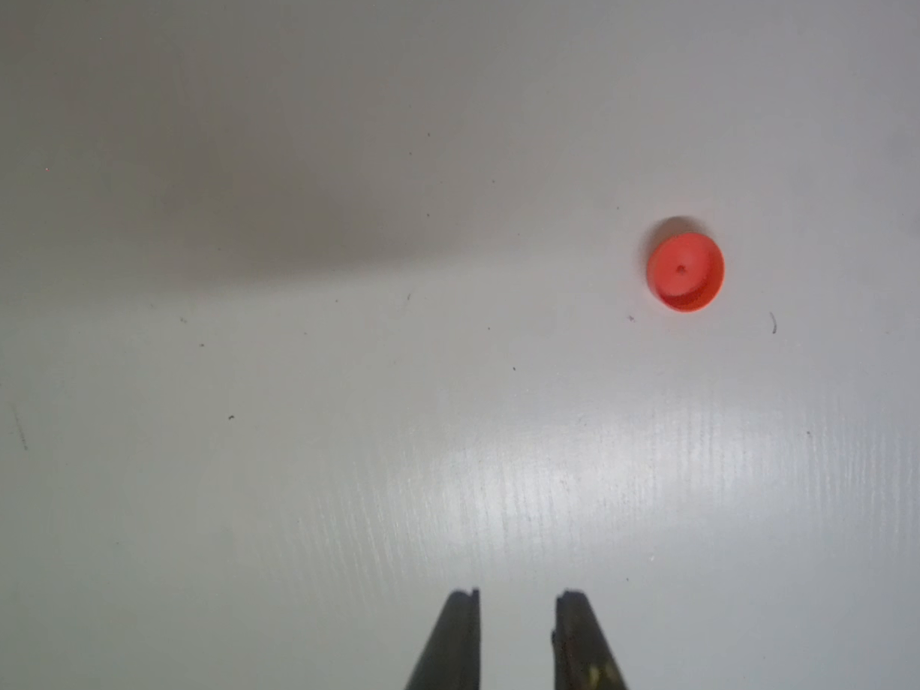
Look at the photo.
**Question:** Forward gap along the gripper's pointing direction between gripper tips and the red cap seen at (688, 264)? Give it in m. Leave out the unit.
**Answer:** 0.111

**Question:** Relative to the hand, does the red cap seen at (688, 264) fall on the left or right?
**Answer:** right

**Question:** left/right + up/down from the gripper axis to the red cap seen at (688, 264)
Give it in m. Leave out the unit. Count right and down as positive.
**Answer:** [0.062, -0.027]

